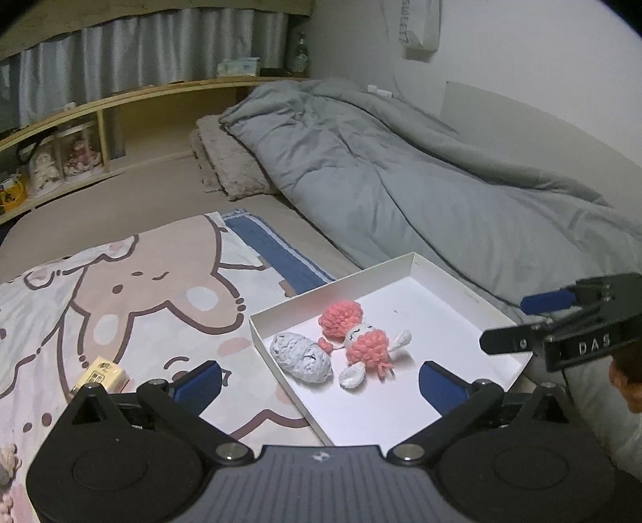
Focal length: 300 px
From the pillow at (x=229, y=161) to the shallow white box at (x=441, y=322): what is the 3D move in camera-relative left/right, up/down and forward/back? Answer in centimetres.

46.0 cm to the right, 43.0 cm down, 33.3 cm back

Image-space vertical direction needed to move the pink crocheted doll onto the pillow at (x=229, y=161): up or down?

up

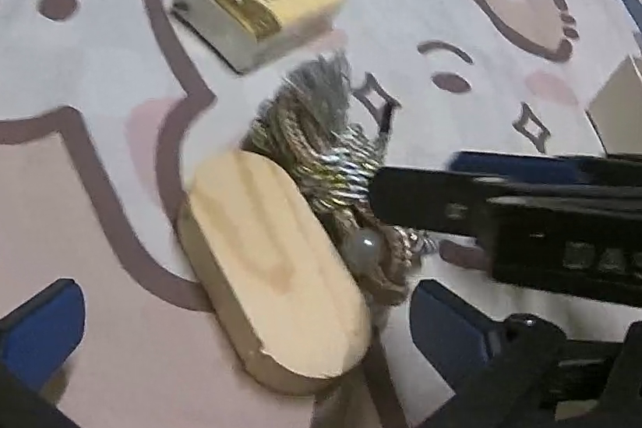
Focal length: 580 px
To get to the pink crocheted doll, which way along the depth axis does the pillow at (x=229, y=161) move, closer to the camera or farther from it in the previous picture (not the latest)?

closer

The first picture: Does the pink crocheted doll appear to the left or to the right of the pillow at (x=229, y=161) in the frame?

right

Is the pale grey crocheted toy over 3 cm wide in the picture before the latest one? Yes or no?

yes

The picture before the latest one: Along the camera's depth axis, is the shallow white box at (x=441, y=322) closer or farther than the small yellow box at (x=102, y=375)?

farther

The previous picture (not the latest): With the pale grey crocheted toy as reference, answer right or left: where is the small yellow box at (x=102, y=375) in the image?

left

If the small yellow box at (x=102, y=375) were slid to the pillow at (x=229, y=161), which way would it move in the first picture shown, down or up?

up

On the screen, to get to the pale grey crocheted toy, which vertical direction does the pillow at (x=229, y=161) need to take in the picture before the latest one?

down

